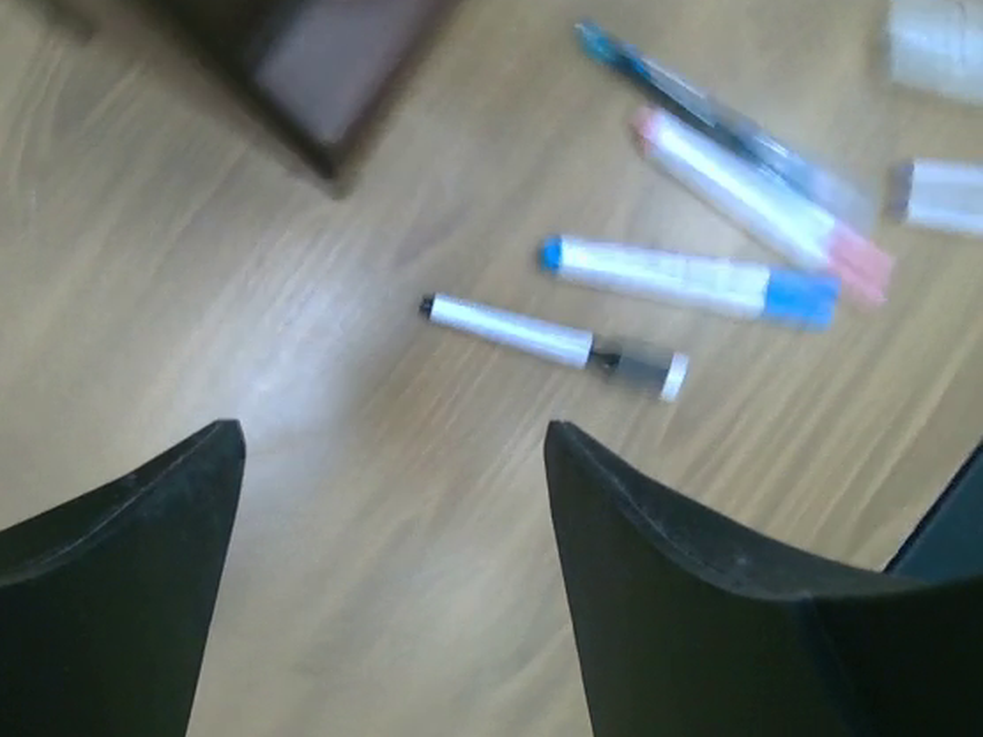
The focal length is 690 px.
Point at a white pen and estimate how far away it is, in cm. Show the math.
Position in the image: (658, 372)
Endpoints: (425, 315), (683, 379)
Span in pixels = √((683 − 425)² + (379 − 315)²) = 266 px
Real span ≈ 11.0 cm
Depth = focal length × real span ÷ span in pixels = 690 × 11.0 ÷ 266 = 28.5 cm
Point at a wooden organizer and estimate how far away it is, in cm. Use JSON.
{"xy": [304, 13], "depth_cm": 23.6}
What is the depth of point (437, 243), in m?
0.29
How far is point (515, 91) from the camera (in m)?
0.28
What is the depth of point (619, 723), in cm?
9.8
